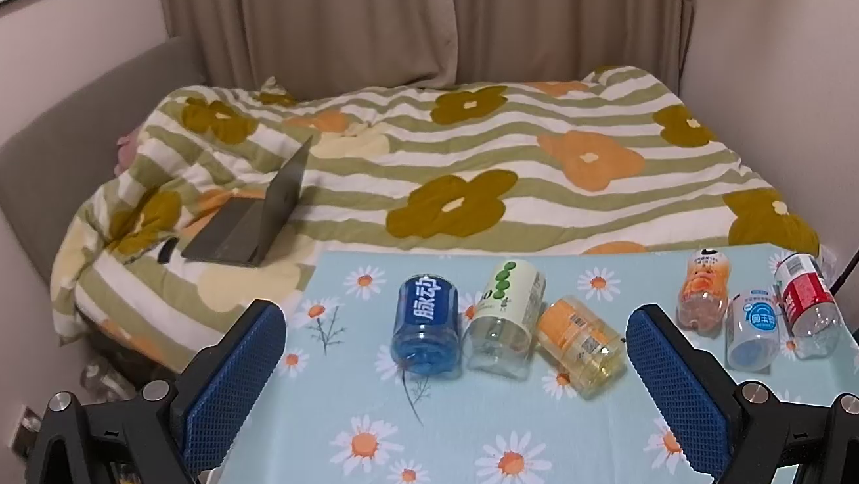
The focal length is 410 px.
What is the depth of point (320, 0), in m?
1.44
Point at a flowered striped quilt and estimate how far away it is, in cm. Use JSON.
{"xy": [462, 181], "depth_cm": 99.2}
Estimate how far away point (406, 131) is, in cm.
124.9
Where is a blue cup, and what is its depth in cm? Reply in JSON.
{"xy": [425, 325], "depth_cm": 35.8}
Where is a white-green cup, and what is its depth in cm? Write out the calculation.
Pixel: (505, 316)
Opposite edges: (475, 310), (537, 324)
Span in pixels = √((537 − 475)² + (324 − 310)²) = 64 px
Physical span ≈ 6.1 cm
Distance from the camera = focal length × physical span / span in pixels = 410 × 6.1 / 64 = 39.1 cm
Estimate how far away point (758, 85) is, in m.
0.99
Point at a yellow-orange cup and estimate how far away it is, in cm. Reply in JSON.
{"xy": [580, 344], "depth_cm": 33.5}
